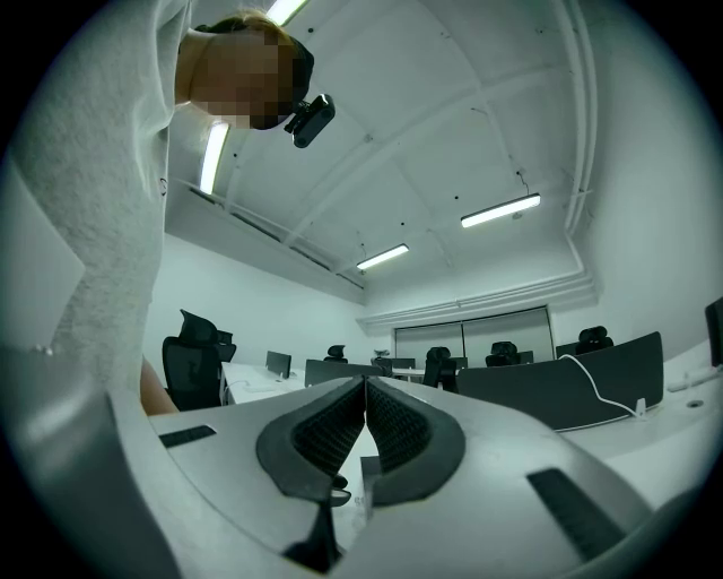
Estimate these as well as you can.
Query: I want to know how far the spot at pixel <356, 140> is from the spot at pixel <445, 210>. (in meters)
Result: 1.85 m.
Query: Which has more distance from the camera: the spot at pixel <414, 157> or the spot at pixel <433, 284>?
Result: The spot at pixel <433, 284>.
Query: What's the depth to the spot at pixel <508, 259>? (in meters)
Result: 2.80 m.
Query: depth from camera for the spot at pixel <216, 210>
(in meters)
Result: 2.63 m.
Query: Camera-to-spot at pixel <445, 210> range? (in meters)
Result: 2.68 m.
